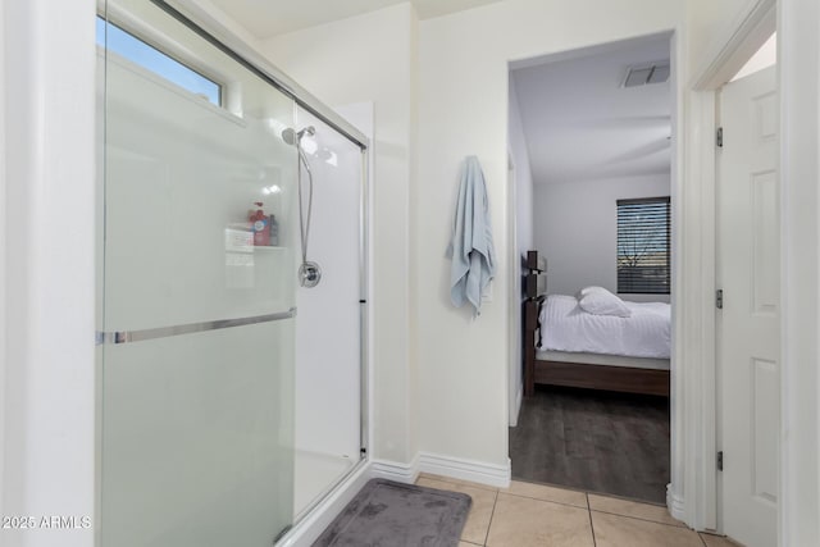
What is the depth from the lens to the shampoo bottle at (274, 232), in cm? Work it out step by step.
Edges: (273, 214), (274, 246)
Actual size across the line of sight ~ 12.2 cm
Size in pixels = sqrt((274 - 273)**2 + (246 - 214)**2) = 32 px
Focal length ~ 380 px
Depth = focal length * actual size / size in pixels = 380 * 12.2 / 32 = 144.9 cm
